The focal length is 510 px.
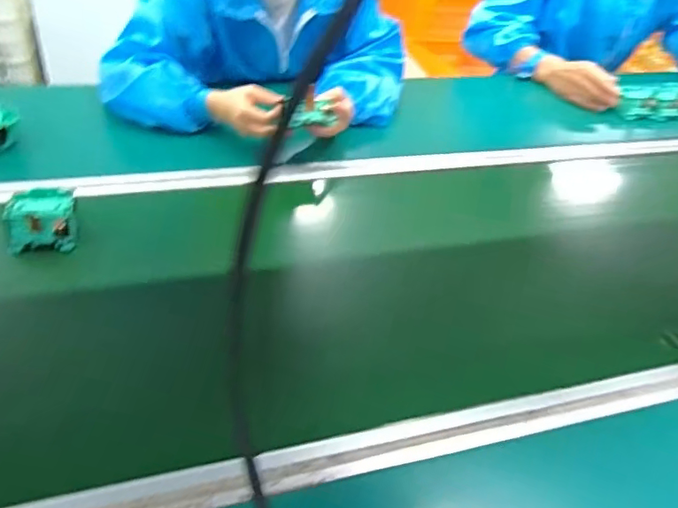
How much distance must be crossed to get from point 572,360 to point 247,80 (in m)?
0.729

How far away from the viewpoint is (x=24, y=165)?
757 millimetres

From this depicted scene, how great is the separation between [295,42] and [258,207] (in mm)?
350

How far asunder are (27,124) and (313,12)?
0.526m

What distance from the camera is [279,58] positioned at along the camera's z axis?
94.9 centimetres

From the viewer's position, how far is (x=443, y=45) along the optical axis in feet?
7.416

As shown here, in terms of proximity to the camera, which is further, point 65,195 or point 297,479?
point 65,195

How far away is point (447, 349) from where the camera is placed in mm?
704

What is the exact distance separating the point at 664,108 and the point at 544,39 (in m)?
0.305

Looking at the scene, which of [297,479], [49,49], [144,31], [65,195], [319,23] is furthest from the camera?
[49,49]

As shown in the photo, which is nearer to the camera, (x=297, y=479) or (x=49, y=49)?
(x=297, y=479)

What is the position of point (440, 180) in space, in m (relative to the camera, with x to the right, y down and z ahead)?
(0.252, -0.187, 1.350)

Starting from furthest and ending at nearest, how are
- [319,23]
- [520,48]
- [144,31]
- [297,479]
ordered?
[520,48], [319,23], [144,31], [297,479]

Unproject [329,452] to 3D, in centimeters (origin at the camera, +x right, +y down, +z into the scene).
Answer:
(-1.1, 18.2, 46.9)

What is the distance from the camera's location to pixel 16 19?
132.3 cm

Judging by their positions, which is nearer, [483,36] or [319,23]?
[319,23]

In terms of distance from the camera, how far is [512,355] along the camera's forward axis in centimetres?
69.2

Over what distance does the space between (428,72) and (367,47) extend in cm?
145.2

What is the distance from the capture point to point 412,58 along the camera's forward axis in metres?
2.291

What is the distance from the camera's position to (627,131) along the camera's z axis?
1103 millimetres

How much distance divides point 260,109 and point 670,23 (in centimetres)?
118.3

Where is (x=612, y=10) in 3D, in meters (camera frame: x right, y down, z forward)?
(0.606, -0.548, 1.233)

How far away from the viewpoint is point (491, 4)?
1.220 meters
